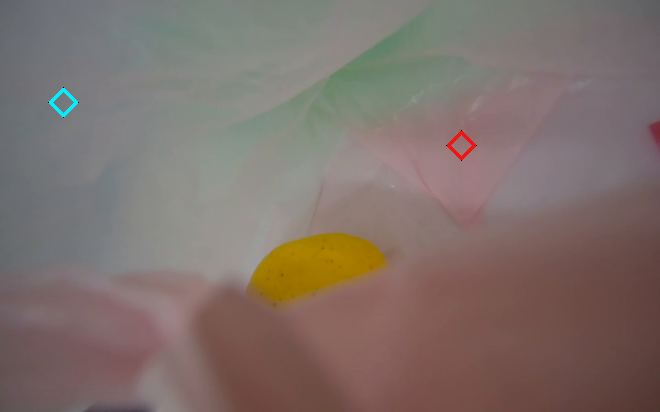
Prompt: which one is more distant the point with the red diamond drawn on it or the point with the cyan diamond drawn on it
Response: The point with the cyan diamond drawn on it

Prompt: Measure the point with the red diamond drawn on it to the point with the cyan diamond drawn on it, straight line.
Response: 61.7 cm

